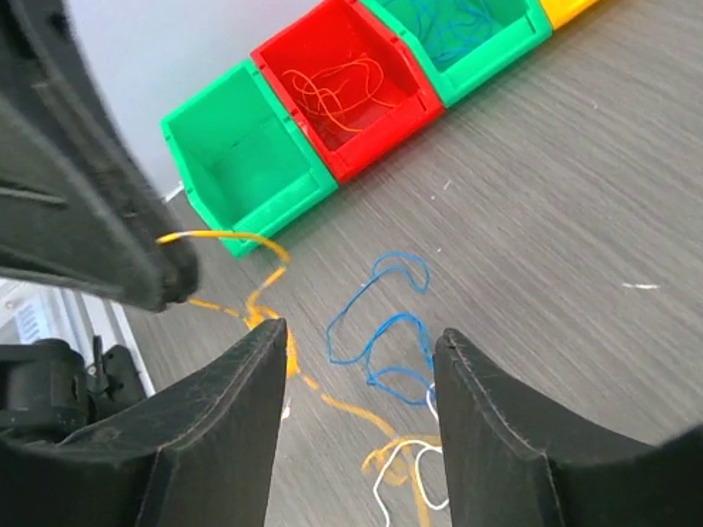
Prompt: Which lies at the greater depth: the spot at pixel (178,110) or the spot at pixel (12,188)?
1. the spot at pixel (178,110) 2. the spot at pixel (12,188)
Response: 1. the spot at pixel (178,110)

Prompt: What's the depth of the spot at pixel (583,319) in this frame?
1. 32.3 inches 2. 15.8 inches
Response: 2. 15.8 inches

Prompt: Between the spot at pixel (582,46) and the spot at pixel (583,319), what's the distance?
1. 10.9 inches 2. 22.5 inches 3. 46.6 inches
Response: 1. 10.9 inches

Prompt: From the camera's point of view, is the spot at pixel (608,80) or the spot at pixel (571,514) farther away?
1. the spot at pixel (571,514) 2. the spot at pixel (608,80)
Response: 2. the spot at pixel (608,80)

Prompt: How long would a straight line from the spot at pixel (12,188) to the spot at pixel (608,80) be?
1. 12.7 inches 2. 19.2 inches
Response: 2. 19.2 inches

Prompt: I need to know if the spot at pixel (582,46) is closer than 9 inches to the camera.
1. No 2. Yes
Response: 1. No

Prompt: distance camera the spot at pixel (591,167)
1. 17.9 inches 2. 36.3 inches
Response: 1. 17.9 inches

